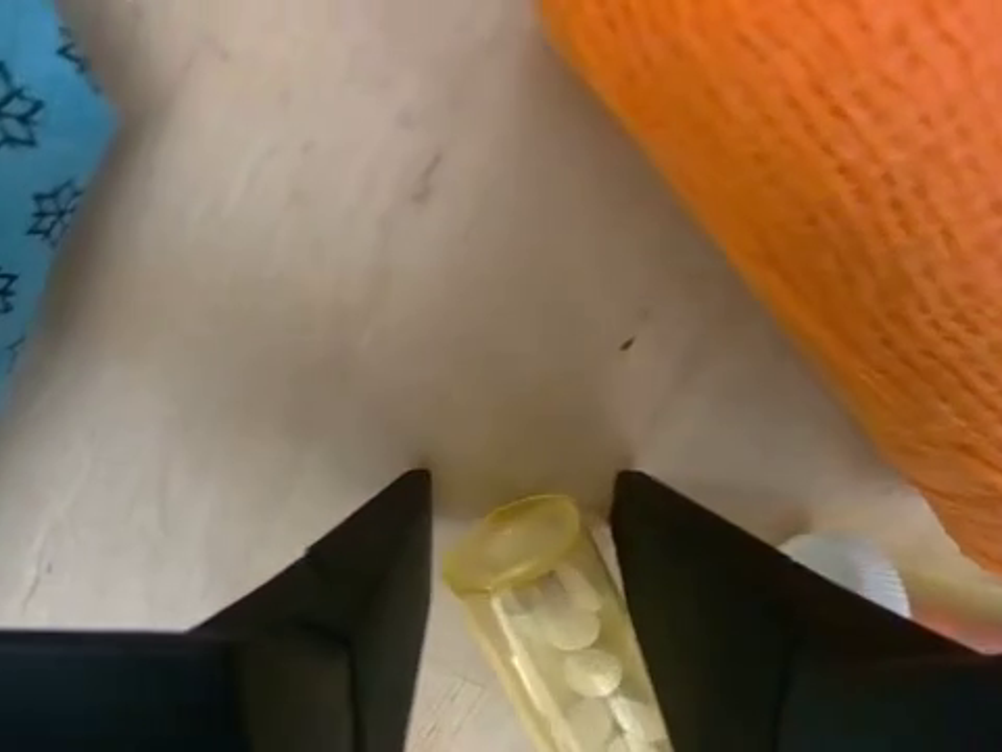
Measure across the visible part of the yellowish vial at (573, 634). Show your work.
True size ≈ 2.1 cm
Edge pixels: (496, 670), (625, 610)
Apparent size = √((625 − 496)² + (670 − 610)²) = 142 px
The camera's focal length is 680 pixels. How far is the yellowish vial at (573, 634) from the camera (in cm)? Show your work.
Distance from the camera = focal length × true size ÷ apparent size = 680 × 2.1 ÷ 142 = 10.1 cm
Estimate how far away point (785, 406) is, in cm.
9.0
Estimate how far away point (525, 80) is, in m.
0.079
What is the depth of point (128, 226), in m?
0.086
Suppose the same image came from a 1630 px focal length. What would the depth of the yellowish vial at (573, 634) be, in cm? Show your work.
Distance from the camera = focal length × true size ÷ apparent size = 1630 × 2.1 ÷ 142 = 24.1 cm
